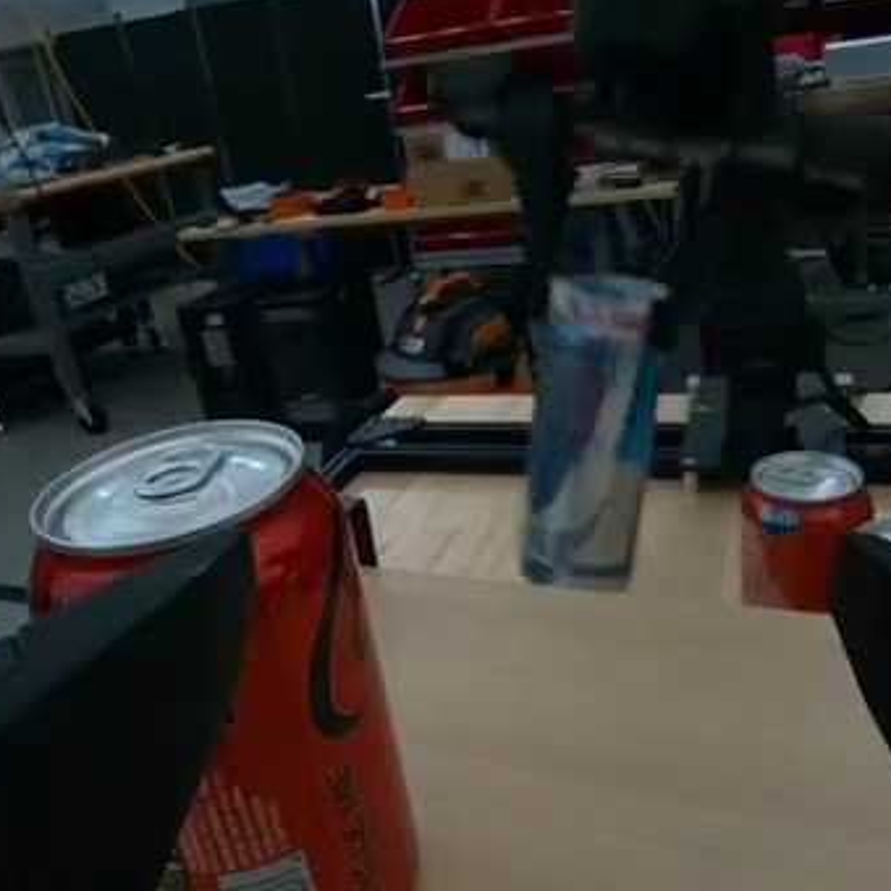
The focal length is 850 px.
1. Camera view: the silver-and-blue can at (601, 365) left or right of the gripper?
Right.
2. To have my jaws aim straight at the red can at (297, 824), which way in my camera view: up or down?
Down.
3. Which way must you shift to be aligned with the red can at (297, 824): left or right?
Left.
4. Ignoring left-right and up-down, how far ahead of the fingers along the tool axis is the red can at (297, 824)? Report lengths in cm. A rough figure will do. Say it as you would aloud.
Four centimetres.
